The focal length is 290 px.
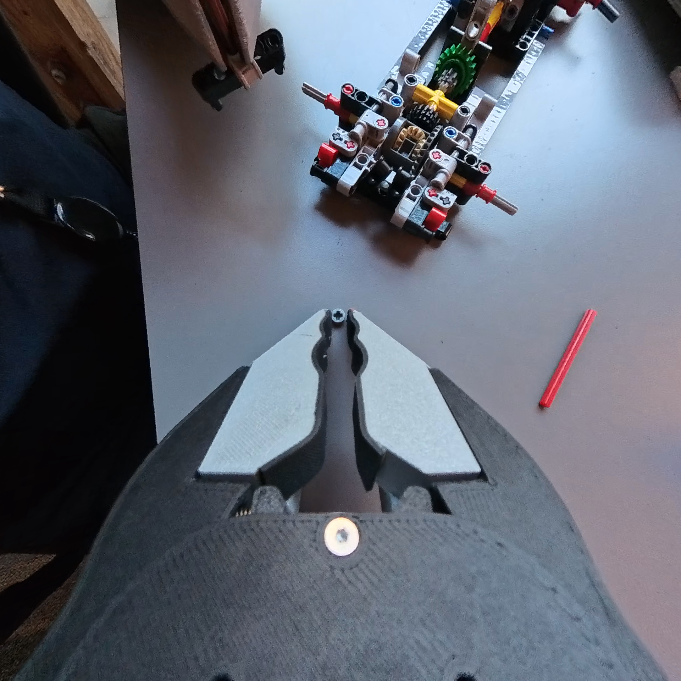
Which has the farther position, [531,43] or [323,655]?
[531,43]

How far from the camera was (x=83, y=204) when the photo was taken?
0.546 ft

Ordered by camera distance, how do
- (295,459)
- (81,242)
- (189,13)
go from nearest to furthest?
(295,459) < (189,13) < (81,242)

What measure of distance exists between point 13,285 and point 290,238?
14.4 cm

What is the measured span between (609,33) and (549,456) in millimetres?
290

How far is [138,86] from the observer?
16.9cm

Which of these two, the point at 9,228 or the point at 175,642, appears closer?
the point at 175,642

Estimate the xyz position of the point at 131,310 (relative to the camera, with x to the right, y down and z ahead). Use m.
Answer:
(-0.149, -0.021, 0.205)

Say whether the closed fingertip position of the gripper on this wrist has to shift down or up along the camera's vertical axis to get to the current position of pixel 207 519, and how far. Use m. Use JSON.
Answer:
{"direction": "down", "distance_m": 0.049}

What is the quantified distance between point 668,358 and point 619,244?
0.071m

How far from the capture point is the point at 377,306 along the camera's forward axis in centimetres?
15.8

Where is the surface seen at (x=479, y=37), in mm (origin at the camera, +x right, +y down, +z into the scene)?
(70, -153, 144)

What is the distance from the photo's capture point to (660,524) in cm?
14.8

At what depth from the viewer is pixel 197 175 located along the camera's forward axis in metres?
0.163

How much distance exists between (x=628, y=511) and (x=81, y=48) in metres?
1.291

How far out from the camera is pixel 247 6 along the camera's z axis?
95mm

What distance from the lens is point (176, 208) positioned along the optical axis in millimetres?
159

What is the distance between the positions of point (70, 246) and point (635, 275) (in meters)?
0.336

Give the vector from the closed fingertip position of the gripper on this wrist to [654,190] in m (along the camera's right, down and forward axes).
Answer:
(0.199, -0.081, 0.028)

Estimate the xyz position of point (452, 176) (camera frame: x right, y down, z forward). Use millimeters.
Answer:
(60, -88, 153)

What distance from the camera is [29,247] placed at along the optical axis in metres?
0.154

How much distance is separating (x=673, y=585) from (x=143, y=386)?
1.137 ft

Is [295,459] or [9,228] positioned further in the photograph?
[9,228]

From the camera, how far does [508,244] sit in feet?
0.554

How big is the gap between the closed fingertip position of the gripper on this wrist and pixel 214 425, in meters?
0.092

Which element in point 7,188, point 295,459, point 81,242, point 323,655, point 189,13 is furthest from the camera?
point 81,242

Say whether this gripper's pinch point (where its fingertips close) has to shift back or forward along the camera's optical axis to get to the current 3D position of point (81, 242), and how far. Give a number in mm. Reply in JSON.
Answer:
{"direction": "forward", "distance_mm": 20}
